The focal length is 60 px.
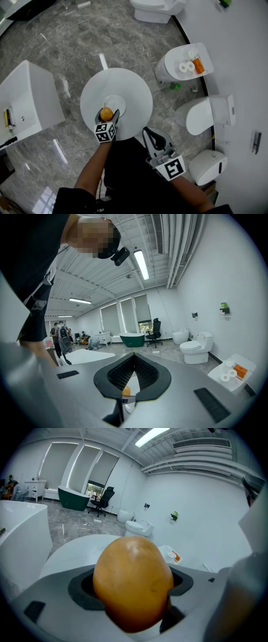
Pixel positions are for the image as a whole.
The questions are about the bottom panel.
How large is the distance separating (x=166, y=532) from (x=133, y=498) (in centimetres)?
221.4

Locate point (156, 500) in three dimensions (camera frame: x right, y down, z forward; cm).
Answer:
(72.4, -107.1, 183.9)

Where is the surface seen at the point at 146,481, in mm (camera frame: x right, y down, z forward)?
(589, -2432, 2374)

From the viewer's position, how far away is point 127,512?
252.6cm

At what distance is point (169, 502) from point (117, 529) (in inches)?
65.08

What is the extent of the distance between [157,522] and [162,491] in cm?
106.7

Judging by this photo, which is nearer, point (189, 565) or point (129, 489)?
point (189, 565)

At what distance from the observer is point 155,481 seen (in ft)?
6.39

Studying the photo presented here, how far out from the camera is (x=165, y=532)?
1.49m

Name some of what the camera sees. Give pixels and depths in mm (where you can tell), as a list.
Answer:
- table (73,549)
- food (131,581): 51 mm

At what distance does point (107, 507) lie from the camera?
8.197 ft

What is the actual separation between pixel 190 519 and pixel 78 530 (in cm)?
229.3

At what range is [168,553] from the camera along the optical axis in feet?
2.18

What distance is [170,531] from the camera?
4.544ft

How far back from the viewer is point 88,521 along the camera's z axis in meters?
1.45

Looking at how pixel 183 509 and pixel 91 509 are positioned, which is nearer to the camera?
pixel 183 509

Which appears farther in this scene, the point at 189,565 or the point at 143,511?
the point at 143,511

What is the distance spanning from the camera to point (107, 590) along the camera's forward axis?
0.165 ft
